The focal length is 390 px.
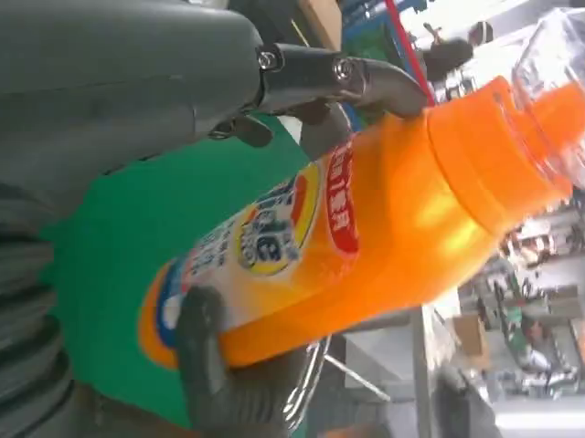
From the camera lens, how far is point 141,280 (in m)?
0.459

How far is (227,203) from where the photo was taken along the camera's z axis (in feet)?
2.034

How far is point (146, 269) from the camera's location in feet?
1.540

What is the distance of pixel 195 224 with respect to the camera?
1.816ft
